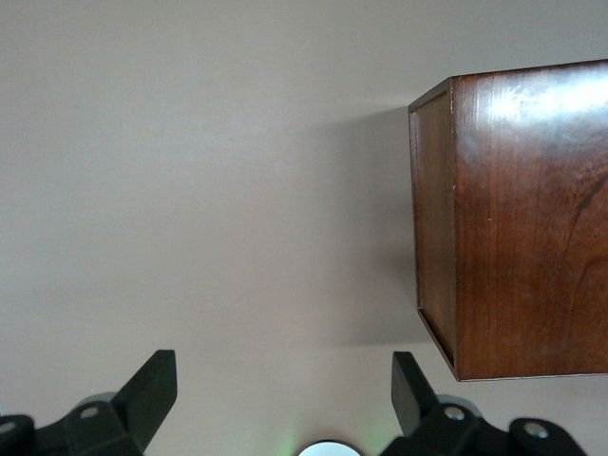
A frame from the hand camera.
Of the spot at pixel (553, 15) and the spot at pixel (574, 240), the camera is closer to the spot at pixel (574, 240).
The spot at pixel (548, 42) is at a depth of 54.7 cm.
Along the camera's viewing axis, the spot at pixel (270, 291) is 64.8 cm out.
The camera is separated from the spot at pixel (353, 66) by 57.0 cm.
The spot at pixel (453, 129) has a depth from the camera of 38.0 cm.
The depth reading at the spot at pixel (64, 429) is 11.2 cm.
